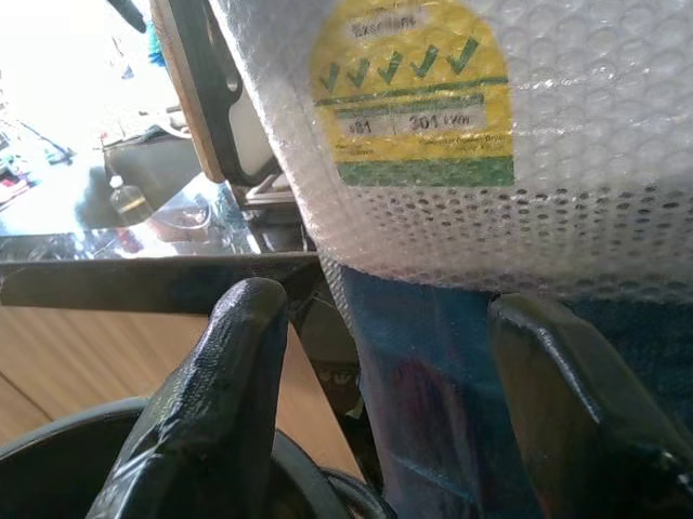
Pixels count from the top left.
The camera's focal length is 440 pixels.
Please tell me the depth of the point at column 201, row 404 as seen from the camera.
Answer: 6.1 cm
camera to the point at column 593, row 444 longer than camera to the yellow sticker located at column 412, row 98? (yes/no)
Answer: no
Is the point at column 616, row 283 or the point at column 380, row 250 the nearer one?
Answer: the point at column 616, row 283
Tell me if the point at column 624, row 437 is farther away than the point at column 462, row 251. (yes/no)
Answer: no
How far off is the point at column 209, row 390 from whoever took this picture?
Answer: 6.3 cm
Could you work out the distance between the yellow sticker located at column 412, row 98 and the point at column 593, row 444?
Answer: 14.1 cm
